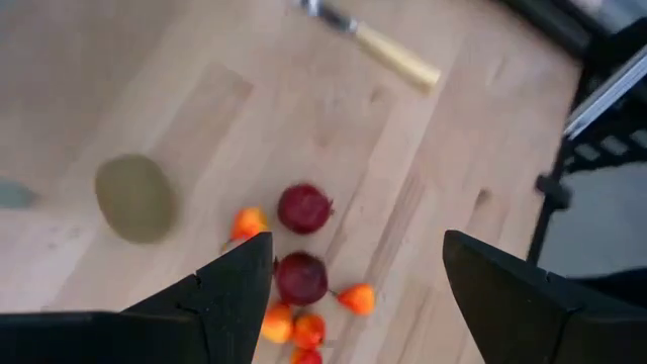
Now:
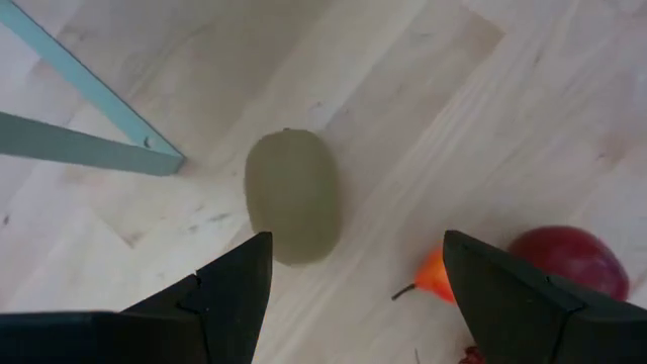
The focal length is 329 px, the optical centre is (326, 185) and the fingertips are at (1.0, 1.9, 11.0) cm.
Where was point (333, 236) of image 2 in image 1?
[168, 221]
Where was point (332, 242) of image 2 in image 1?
[168, 225]
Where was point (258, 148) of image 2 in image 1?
[104, 170]
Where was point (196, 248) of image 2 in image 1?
[58, 259]
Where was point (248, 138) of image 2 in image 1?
[89, 168]
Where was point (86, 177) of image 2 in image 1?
out of view
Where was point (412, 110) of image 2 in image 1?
[209, 134]
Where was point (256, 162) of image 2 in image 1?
[104, 180]
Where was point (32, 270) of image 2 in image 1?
out of view
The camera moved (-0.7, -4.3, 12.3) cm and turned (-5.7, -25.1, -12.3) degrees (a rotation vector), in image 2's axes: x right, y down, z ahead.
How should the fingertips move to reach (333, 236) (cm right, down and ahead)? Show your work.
Match in image 1: (168, 221)
Lens distortion: small
With the camera's turn undone = (168, 221) rotated by (5.7, 25.1, 12.3) degrees = (322, 170)
Parallax in y = 170 − 236 = -66 px
Pixels from centre = 170 − 185 = -15 px
Depth = (focal length × move down − pixels from centre × move ahead) / parallax = (329 × (-4.3) − (-15) × 12.3) / (-66) = (-1414.7 − (-184.5)) / (-66) = -1230.2 / (-66) = 18.6 cm
Right of the camera = (x − centre x) × depth / focal length = (333 − 326) × 18.6 / 329 = 0.4 cm
Down from the camera = (y − centre y) × depth / focal length = (236 − 185) × 18.6 / 329 = 2.9 cm
From the fingertips = (right, down, depth) − fingertips = (0.4, 2.9, 18.6) − (1.0, 1.9, 11.0) = (-0.6, 1.0, 7.6) cm
Between the fingers? no
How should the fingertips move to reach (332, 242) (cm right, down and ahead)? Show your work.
Match in image 1: (168, 225)
Lens distortion: small
With the camera's turn undone = (168, 225) rotated by (5.7, 25.1, 12.3) degrees = (321, 173)
Parallax in y = 173 − 242 = -69 px
Pixels from centre = 173 − 185 = -12 px
Depth = (focal length × move down − pixels from centre × move ahead) / parallax = (329 × (-4.3) − (-12) × 12.3) / (-69) = (-1414.7 − (-147.6)) / (-69) = -1267.1 / (-69) = 18.4 cm
Right of the camera = (x − centre x) × depth / focal length = (332 − 326) × 18.4 / 329 = 0.3 cm
Down from the camera = (y − centre y) × depth / focal length = (242 − 185) × 18.4 / 329 = 3.2 cm
From the fingertips = (right, down, depth) − fingertips = (0.3, 3.2, 18.4) − (1.0, 1.9, 11.0) = (-0.7, 1.3, 7.4) cm
Between the fingers? no
